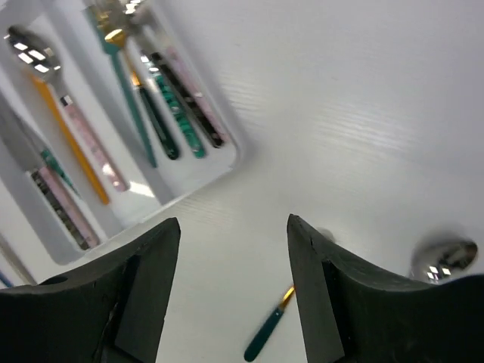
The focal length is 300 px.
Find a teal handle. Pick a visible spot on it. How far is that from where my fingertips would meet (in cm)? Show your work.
Where the fingertips would meet: at (232, 222), depth ≈ 14.9 cm
Teal handle: at (116, 64), depth ≈ 31.8 cm
Ahead = object depth − fingertip depth = 31.8 − 14.9 = 16.9 cm
Right of the fingertips ≈ -13.1 cm
Down from the fingertips ≈ -14.7 cm
Straight-line distance = √(ahead² + right² + down²) = √(16.9² + (-13.1)² + (-14.7)²) = 25.9 cm
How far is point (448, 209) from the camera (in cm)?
28.9
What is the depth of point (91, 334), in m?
0.064
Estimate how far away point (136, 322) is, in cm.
8.9
